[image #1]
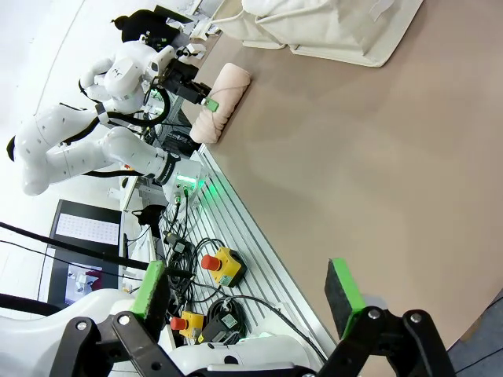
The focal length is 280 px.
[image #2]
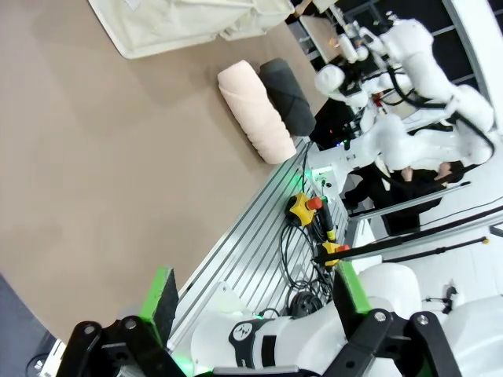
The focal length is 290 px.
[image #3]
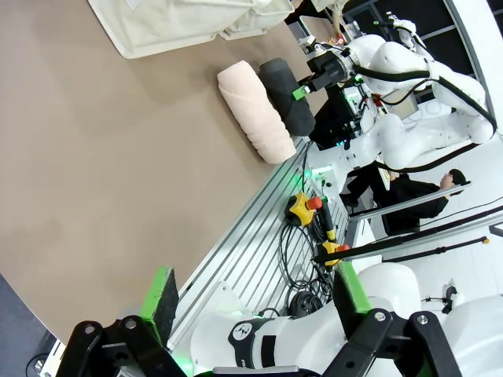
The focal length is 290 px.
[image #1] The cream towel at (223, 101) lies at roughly 26.6 inches from the camera.
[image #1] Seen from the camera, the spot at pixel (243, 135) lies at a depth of 25.0 inches.
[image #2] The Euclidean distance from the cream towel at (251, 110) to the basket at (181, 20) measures 8.5 inches.
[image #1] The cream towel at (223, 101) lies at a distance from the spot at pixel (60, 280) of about 36.8 inches.
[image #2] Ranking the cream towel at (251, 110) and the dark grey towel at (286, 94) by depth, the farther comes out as the dark grey towel.
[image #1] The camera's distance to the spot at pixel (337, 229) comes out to 14.2 inches.
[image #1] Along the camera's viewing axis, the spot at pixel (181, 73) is 26.4 inches out.
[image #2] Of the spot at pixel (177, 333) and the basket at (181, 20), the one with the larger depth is the spot at pixel (177, 333).
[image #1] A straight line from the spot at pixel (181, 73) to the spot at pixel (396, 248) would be 25.0 inches long.
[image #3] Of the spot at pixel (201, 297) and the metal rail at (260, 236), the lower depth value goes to the spot at pixel (201, 297).
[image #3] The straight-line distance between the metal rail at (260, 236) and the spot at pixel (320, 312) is 14.4 inches.
